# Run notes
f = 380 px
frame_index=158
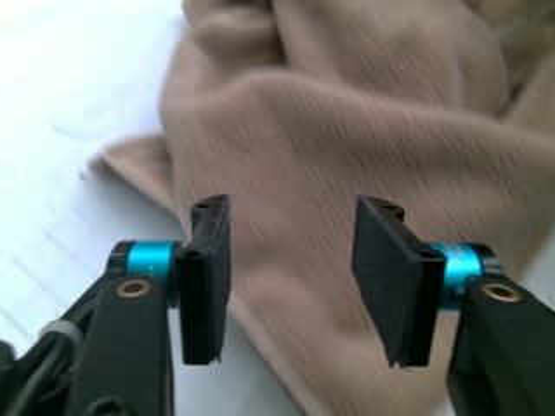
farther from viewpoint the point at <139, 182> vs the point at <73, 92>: The point at <73, 92>.
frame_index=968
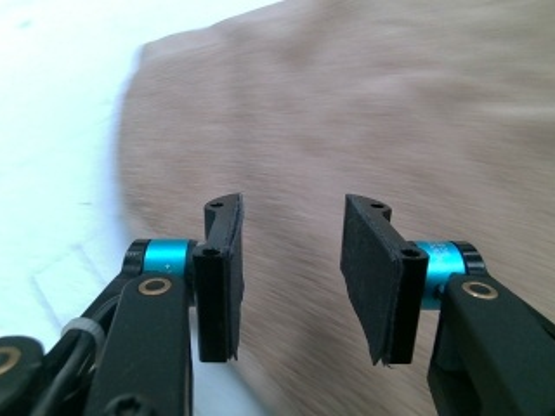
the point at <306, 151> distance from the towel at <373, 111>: 4.7 cm.
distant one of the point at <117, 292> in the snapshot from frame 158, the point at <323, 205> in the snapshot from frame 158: The point at <323, 205> in the snapshot from frame 158.
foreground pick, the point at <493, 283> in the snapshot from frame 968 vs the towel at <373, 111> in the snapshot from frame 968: The point at <493, 283> in the snapshot from frame 968.
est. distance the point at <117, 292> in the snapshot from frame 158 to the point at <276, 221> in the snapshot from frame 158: 12.1 cm.
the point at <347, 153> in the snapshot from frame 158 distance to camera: 18.3 cm.
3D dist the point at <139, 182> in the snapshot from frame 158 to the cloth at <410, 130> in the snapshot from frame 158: 14.1 cm.
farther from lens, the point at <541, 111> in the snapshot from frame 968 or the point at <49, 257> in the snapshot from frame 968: The point at <541, 111> in the snapshot from frame 968.
